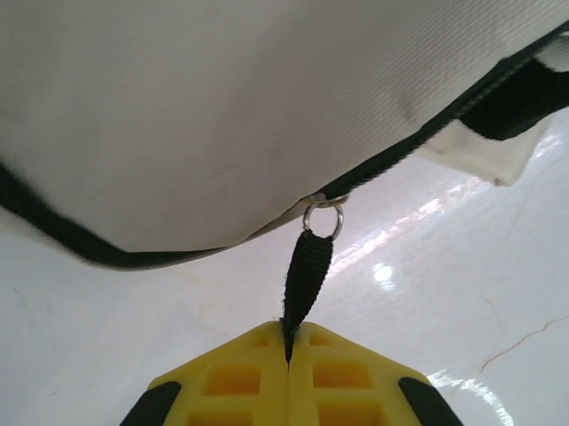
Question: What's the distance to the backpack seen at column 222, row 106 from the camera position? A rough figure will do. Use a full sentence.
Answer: In camera coordinates, the backpack seen at column 222, row 106 has a depth of 14 centimeters.

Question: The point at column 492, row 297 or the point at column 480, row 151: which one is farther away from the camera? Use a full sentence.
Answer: Of the point at column 492, row 297 and the point at column 480, row 151, the one farther from the camera is the point at column 492, row 297.

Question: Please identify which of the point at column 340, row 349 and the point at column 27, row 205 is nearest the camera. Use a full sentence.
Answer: Comparing how far the point at column 340, row 349 and the point at column 27, row 205 are from the camera, the nearer is the point at column 340, row 349.

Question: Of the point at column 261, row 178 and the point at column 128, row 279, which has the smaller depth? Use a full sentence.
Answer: Measured from the camera, the closer of the point at column 261, row 178 and the point at column 128, row 279 is the point at column 261, row 178.

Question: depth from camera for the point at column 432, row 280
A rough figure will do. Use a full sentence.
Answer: In this image, the depth of the point at column 432, row 280 is roughly 16 centimeters.

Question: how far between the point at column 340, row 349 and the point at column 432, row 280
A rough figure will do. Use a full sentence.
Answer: The straight-line distance between the point at column 340, row 349 and the point at column 432, row 280 is 10 centimeters.

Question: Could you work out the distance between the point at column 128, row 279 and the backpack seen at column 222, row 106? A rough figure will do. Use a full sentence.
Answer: The distance of the point at column 128, row 279 from the backpack seen at column 222, row 106 is about 9 centimeters.

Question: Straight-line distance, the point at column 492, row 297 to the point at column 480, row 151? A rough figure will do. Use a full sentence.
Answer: The segment joining the point at column 492, row 297 and the point at column 480, row 151 has a length of 7 centimeters.

